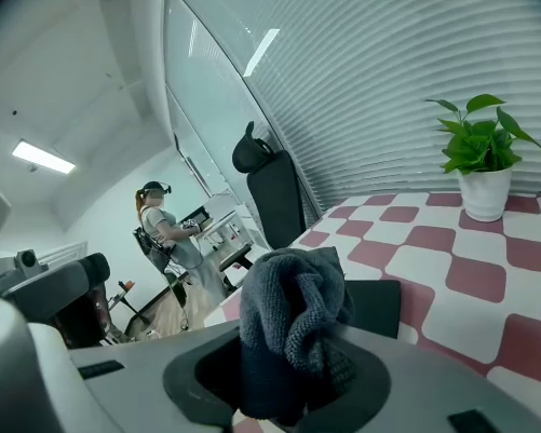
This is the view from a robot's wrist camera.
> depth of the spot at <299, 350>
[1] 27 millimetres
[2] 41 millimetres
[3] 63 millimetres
3
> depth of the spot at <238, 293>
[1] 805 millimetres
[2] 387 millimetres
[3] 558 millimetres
2
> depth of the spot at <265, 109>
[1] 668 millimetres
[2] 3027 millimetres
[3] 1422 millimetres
1
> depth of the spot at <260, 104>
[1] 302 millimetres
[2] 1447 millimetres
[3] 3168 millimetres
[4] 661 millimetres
4
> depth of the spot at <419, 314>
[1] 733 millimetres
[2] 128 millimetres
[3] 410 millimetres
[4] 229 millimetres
2
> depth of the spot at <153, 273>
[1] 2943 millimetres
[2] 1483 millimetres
1
